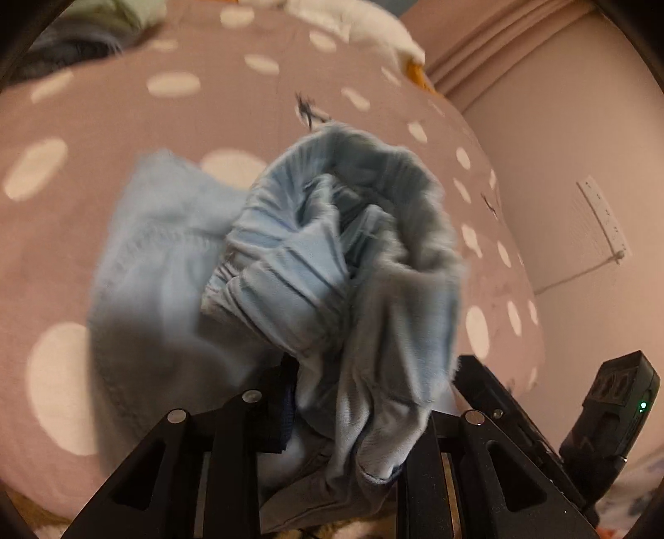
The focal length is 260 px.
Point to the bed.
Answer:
(104,123)

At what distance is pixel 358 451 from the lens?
65mm

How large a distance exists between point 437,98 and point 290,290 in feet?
2.86

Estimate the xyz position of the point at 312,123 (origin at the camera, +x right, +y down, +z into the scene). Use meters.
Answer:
(-0.025, -0.211, 0.288)

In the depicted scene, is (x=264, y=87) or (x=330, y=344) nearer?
(x=330, y=344)

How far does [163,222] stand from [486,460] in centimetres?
18.3

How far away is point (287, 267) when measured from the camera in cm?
8.0

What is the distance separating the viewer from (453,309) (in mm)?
60

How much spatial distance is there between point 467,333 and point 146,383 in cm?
31.8

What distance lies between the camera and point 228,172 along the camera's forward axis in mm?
183

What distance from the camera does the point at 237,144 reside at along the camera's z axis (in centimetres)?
20.1

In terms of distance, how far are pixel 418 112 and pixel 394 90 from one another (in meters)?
0.09

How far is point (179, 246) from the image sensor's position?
130 millimetres

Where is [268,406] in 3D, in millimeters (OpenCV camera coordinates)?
(-21, 41, 76)

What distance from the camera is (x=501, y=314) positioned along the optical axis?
0.37m

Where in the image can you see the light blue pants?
[345,265]

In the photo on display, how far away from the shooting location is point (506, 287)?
443mm

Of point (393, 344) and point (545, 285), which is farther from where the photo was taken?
point (545, 285)

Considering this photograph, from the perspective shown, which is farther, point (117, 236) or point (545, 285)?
point (545, 285)
